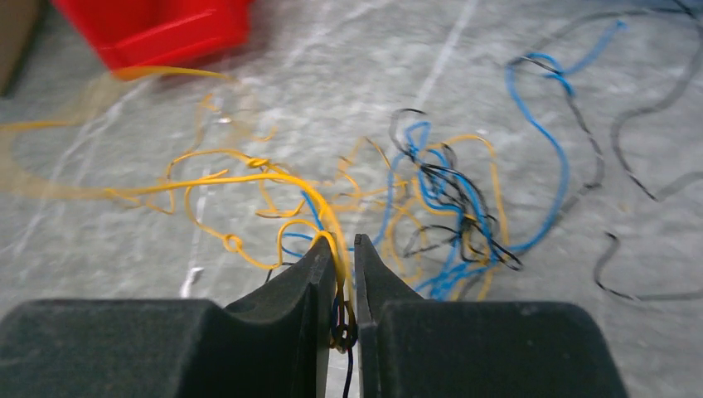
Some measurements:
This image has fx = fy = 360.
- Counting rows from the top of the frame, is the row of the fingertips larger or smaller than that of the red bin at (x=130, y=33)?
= larger
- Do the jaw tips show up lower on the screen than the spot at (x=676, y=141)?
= yes
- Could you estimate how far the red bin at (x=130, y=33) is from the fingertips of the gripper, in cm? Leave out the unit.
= 29.1
